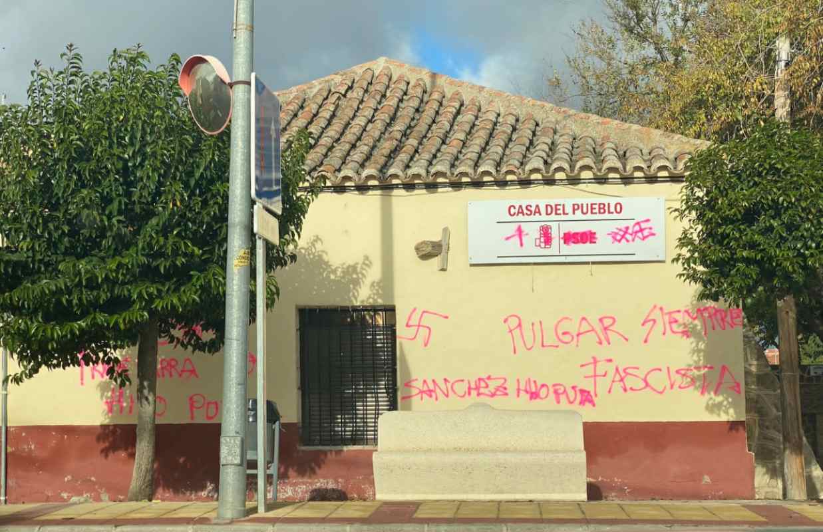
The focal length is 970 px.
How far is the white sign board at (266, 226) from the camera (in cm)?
893.0
